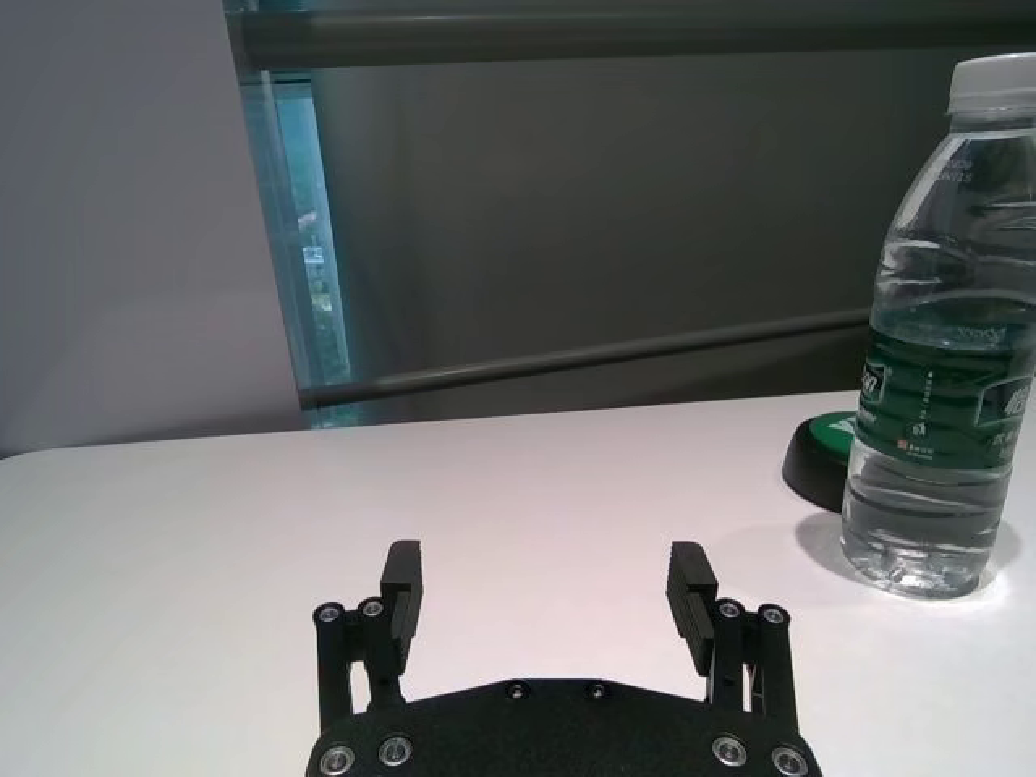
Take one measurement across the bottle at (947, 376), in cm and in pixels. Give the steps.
Actual span ≈ 22.2 cm
Opposite edges: (916, 594), (993, 57)
Span in pixels = √((993 - 916)² + (594 - 57)²) = 542 px
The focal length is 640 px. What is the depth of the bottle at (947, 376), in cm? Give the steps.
Distance = focal length × actual span / span in pixels = 640 × 22.2 / 542 = 26.2 cm
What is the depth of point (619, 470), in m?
0.420
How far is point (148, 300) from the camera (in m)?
0.483
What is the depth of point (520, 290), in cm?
93.3
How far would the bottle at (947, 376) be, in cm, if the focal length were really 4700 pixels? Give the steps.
Distance = focal length × actual span / span in pixels = 4700 × 22.2 / 542 = 192.5 cm
